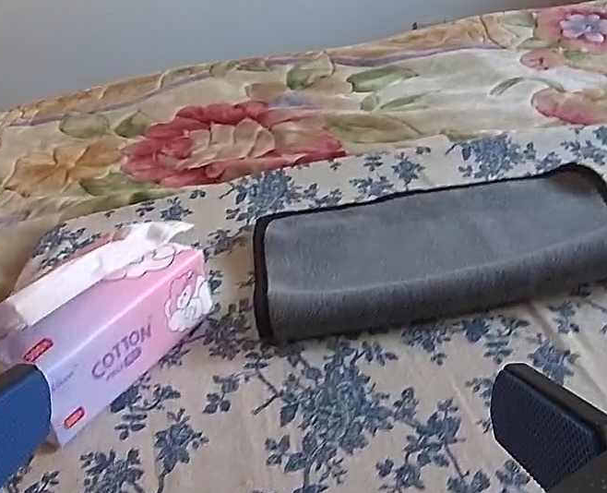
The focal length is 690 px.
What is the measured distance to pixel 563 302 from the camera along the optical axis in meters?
0.445

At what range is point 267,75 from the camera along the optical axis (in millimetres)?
1013

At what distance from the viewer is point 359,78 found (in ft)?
3.227

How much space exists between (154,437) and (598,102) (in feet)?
2.270

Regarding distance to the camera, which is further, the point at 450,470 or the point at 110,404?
the point at 110,404

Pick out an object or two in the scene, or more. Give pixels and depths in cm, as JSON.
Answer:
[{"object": "blue-flowered cloth", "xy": [360, 402], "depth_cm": 38.9}, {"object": "pink tissue box", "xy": [94, 325], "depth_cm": 38.7}]

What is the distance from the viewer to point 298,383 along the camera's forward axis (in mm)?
409

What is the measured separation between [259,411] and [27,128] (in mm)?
739

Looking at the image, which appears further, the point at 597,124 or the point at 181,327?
the point at 597,124

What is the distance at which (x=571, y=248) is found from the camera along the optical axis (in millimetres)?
450

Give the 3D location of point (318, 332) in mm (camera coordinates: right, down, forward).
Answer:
(10, 56, 442)

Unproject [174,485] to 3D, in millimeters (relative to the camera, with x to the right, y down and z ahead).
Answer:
(-67, 127, 346)

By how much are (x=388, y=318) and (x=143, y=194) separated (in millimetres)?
349

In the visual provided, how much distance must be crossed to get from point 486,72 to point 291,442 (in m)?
0.730

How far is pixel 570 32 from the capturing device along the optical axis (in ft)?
3.397

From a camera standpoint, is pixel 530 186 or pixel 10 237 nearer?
pixel 530 186

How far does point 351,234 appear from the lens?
545 mm

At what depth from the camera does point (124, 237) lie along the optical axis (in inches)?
17.15
